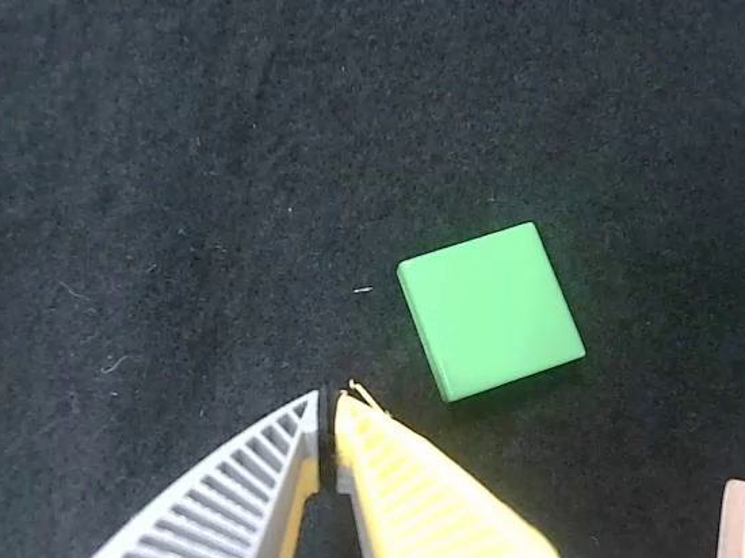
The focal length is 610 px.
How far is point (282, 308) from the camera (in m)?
0.151
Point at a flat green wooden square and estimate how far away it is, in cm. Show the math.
Position in the image: (491, 310)
Edge pixels: (466, 241), (515, 381)
Apparent span = sqrt((515 - 466)**2 + (381 - 241)**2) = 148 px
True span ~ 3.5 cm
Depth = focal length * true span / apparent span = 610 * 3.5 / 148 = 14.4 cm
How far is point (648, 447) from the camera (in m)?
0.150
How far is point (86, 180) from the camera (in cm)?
15.4
